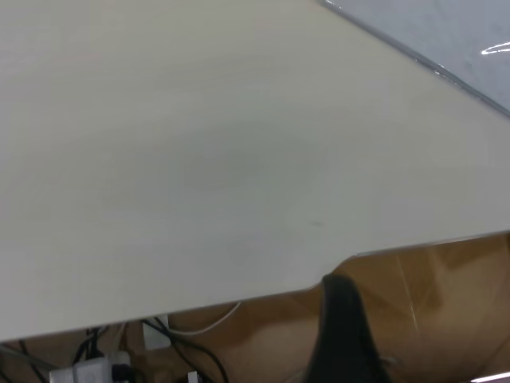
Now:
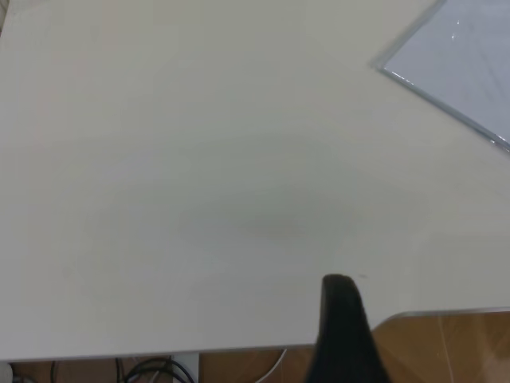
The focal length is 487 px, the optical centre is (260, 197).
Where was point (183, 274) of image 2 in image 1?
[136, 240]
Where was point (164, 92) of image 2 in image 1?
[90, 42]
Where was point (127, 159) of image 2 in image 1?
[59, 122]
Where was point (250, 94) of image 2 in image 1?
[185, 38]
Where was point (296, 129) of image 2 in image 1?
[238, 75]
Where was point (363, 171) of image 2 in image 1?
[311, 114]
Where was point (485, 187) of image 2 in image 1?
[431, 120]
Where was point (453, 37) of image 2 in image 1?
out of view
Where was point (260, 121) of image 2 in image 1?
[199, 68]
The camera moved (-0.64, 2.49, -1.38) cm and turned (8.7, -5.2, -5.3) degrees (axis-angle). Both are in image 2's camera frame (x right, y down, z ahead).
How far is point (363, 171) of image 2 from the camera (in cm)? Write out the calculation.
In image 1: (311, 114)
Lens distortion: small
Without the rotation = (311, 114) rotated by (-8.7, 5.2, 5.3) degrees = (359, 195)
Parallax in y = 195 - 171 = 24 px
Pixels from centre = 195 - 197 = -2 px
Depth = (focal length * move down - pixels from centre * move ahead) / parallax = (487 * 2.49 - (-2) * (-1.38)) / 24 = (1212.63 - 2.76) / 24 = 1209.87 / 24 = 50.4 cm
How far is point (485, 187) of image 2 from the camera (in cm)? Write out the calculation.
In image 1: (431, 120)
Lens distortion: small
Without the rotation = (431, 120) rotated by (-8.7, 5.2, 5.3) degrees = (484, 212)
Parallax in y = 212 - 187 = 25 px
Pixels from centre = 212 - 197 = 15 px
Depth = (focal length * move down - pixels from centre * move ahead) / parallax = (487 * 2.49 - 15 * (-1.38)) / 25 = (1212.63 - (-20.7)) / 25 = 1233.33 / 25 = 49.3 cm
